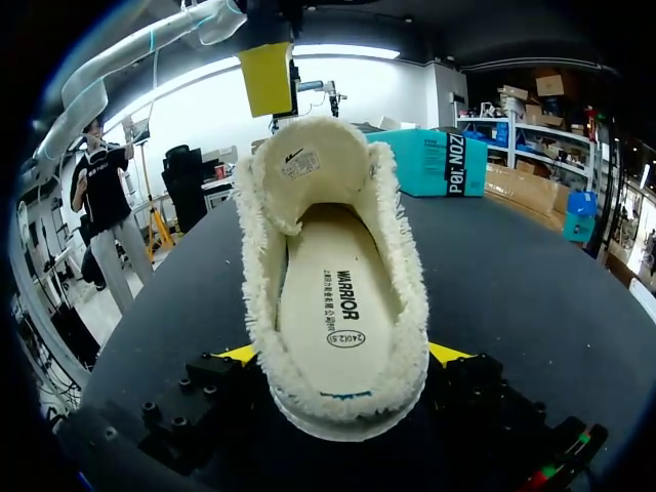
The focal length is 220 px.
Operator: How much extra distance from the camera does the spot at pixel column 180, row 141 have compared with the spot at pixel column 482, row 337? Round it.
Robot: 221 centimetres
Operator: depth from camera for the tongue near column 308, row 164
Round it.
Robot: 12 centimetres
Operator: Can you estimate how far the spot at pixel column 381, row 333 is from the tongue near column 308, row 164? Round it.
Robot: 10 centimetres
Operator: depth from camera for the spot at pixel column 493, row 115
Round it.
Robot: 191 centimetres
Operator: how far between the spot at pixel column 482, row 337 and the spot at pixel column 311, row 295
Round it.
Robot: 11 centimetres
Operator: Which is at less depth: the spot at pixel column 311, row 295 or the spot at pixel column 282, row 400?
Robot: the spot at pixel column 282, row 400
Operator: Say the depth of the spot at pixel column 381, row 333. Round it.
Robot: 9 centimetres
